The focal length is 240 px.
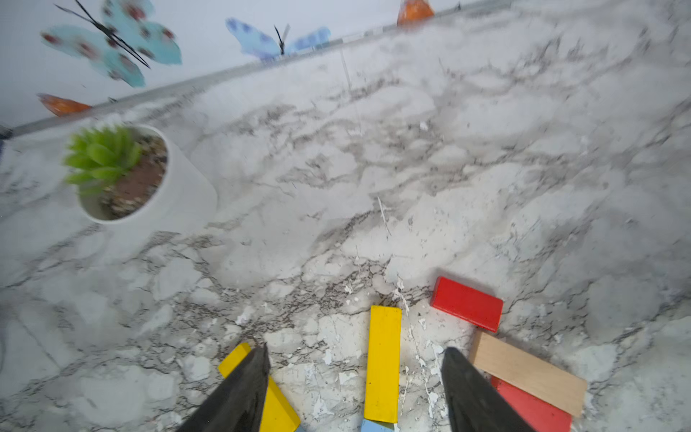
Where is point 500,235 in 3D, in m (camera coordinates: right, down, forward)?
(0.161, 0.016, 0.257)

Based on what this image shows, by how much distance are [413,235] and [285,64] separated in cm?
28.6

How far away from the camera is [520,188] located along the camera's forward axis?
0.268 m

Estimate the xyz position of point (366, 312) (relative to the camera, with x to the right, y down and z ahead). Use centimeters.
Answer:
(1.9, 9.0, 25.1)

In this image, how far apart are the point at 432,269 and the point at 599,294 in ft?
0.520

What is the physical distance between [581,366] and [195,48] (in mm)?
565

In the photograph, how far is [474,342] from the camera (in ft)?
0.759

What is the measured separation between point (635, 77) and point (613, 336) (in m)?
0.284

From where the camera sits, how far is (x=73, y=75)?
335 millimetres

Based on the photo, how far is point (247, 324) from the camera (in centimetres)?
25.9

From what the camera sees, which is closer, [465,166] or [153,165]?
[153,165]

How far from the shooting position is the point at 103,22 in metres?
0.291

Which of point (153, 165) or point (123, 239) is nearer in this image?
point (153, 165)

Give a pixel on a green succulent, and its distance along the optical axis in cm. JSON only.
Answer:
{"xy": [104, 150], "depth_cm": 19.6}

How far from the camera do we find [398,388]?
0.219 metres

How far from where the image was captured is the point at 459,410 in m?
0.079

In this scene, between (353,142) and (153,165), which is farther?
(353,142)

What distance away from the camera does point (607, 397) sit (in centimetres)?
21.5
